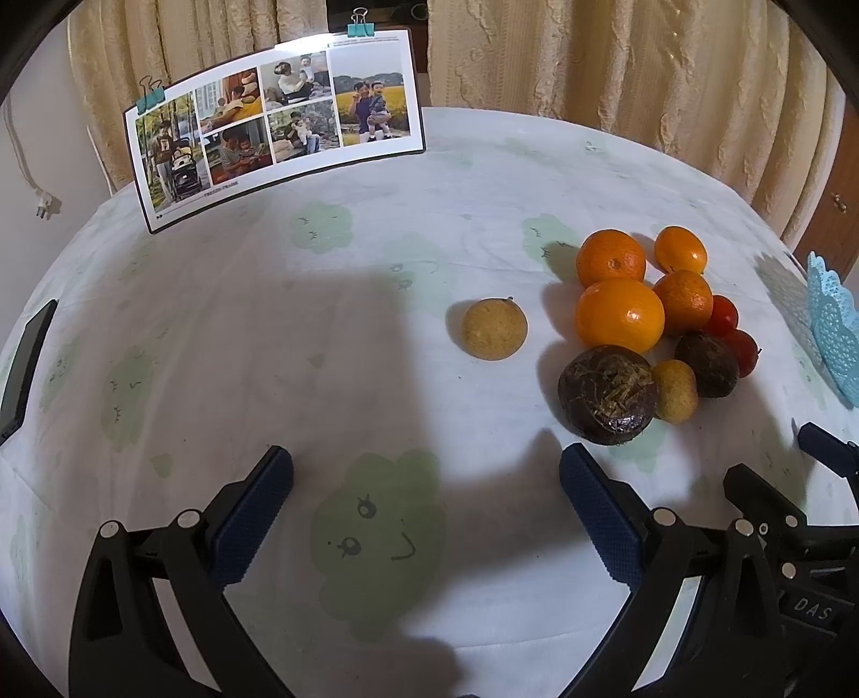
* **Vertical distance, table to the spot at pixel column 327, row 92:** 7.5 centimetres
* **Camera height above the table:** 11.6 centimetres
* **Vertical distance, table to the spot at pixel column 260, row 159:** 2.8 centimetres
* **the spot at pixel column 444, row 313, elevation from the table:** 0.0 centimetres
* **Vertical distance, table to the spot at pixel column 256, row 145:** 4.1 centimetres
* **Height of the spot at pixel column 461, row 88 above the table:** 2.1 centimetres
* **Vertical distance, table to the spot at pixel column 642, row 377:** 2.2 centimetres
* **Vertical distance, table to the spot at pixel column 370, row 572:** 0.0 centimetres
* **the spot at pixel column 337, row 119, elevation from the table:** 4.6 centimetres
